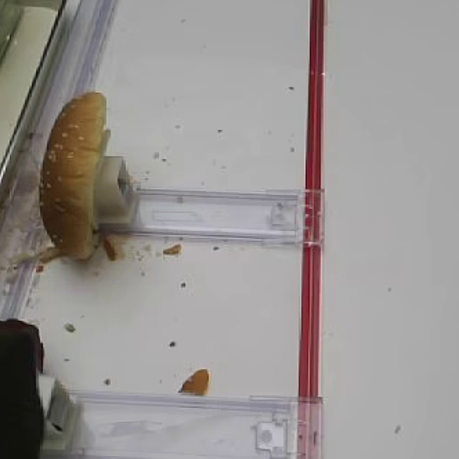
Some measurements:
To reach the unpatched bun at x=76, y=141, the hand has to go left.
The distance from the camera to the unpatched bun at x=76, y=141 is 343 mm.
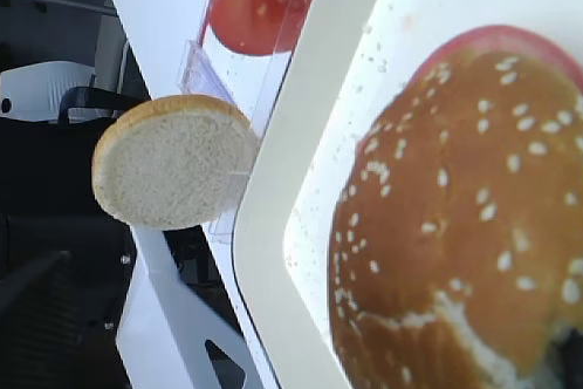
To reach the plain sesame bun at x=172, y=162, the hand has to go left.
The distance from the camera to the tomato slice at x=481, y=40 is 147 mm.
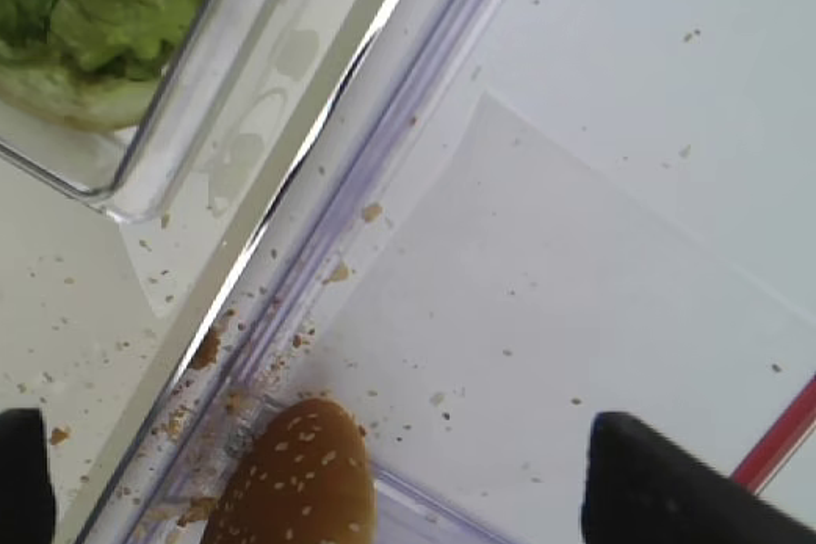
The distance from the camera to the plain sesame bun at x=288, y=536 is 197 mm.
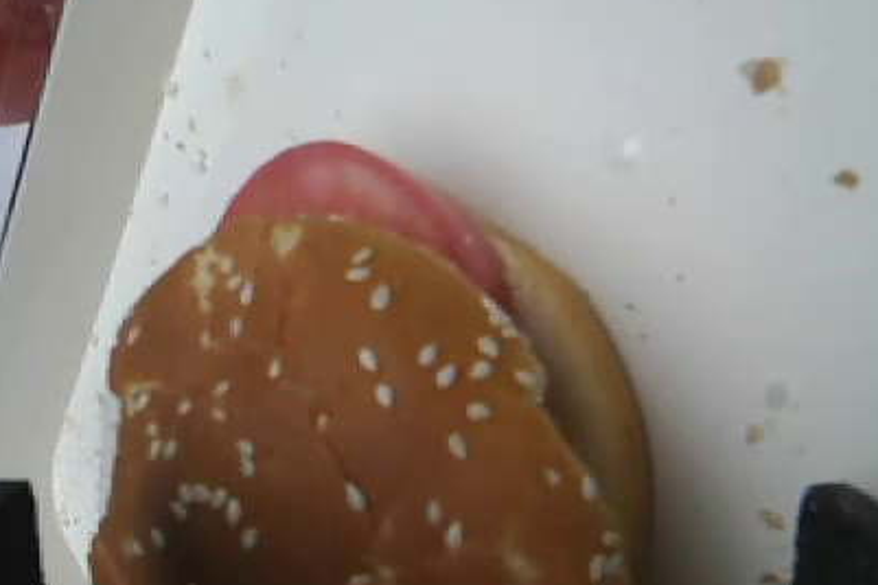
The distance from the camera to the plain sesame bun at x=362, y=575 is 117 mm.
